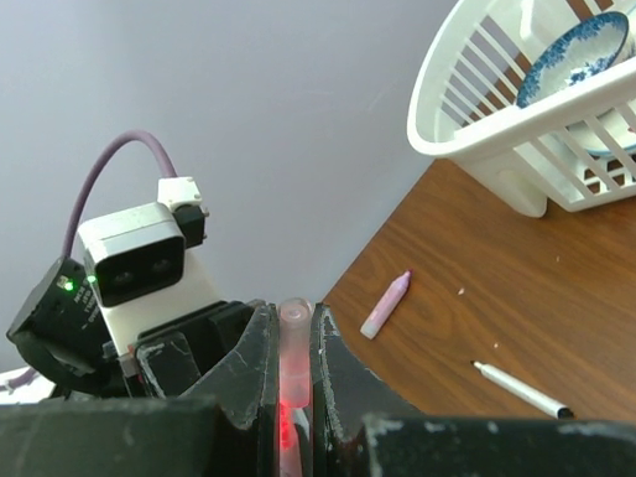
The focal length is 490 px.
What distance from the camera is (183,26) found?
0.61 metres

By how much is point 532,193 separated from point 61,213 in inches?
22.56

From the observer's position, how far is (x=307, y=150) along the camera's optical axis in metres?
0.71

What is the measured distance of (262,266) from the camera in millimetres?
749

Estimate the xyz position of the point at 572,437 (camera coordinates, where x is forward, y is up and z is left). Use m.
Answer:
(0.032, -0.013, -0.017)

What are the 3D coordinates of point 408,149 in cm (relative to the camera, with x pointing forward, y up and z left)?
(76.1, 13.7, -13.9)

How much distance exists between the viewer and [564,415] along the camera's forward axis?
38.5 cm

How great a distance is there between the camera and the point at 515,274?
0.51 metres

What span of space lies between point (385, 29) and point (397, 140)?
157 mm

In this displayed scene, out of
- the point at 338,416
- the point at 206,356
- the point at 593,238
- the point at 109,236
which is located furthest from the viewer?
the point at 593,238

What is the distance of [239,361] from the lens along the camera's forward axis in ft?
0.32

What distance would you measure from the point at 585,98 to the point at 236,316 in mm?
289

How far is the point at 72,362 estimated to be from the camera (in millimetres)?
284

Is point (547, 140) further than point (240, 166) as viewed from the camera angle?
No

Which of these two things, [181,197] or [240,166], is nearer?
[181,197]

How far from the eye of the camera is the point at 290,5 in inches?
25.25

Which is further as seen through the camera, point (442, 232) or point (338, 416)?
point (442, 232)

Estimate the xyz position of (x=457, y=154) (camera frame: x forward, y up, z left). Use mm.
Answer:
(434, 73, -122)

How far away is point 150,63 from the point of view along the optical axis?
0.61m

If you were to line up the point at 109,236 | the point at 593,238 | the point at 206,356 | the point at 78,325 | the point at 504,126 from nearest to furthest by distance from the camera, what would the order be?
the point at 109,236
the point at 206,356
the point at 78,325
the point at 504,126
the point at 593,238

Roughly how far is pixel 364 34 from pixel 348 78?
0.06 metres

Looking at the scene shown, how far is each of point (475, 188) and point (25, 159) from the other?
1.877ft

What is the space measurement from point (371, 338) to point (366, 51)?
0.40 metres
